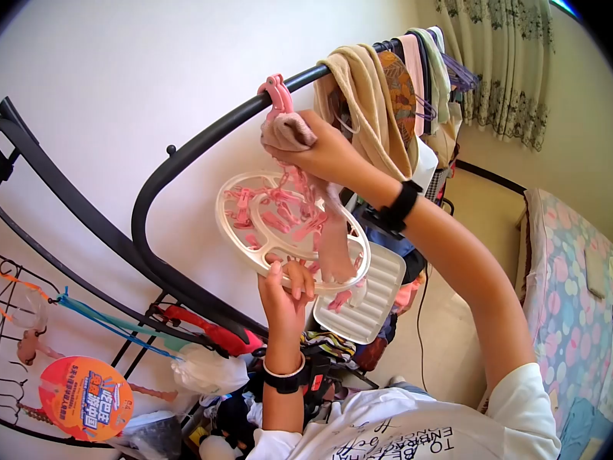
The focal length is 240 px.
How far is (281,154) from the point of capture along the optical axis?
27.9 cm

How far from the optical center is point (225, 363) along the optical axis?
0.44 metres

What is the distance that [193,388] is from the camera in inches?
15.53

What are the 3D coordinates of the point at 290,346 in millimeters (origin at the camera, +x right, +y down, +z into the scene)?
(-21, 160, 298)

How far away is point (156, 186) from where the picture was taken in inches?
7.99

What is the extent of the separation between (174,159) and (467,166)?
3.06 m

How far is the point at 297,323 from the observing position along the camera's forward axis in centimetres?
30.2

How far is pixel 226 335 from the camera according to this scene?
469 millimetres

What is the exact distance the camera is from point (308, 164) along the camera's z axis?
274mm

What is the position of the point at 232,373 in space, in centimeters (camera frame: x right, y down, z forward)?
(-16.4, 32.0, 44.2)

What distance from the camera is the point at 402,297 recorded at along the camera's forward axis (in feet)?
3.64

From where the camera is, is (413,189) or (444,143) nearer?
(413,189)

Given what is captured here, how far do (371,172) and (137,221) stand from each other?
0.833 ft

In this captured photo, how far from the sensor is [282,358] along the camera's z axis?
29.4 cm

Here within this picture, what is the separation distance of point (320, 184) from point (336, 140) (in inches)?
2.98

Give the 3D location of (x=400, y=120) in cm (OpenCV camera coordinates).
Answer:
(22.2, -26.4, 49.0)

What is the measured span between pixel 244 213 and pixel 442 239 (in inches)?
11.22

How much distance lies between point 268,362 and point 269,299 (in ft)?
0.35

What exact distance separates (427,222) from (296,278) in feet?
0.55
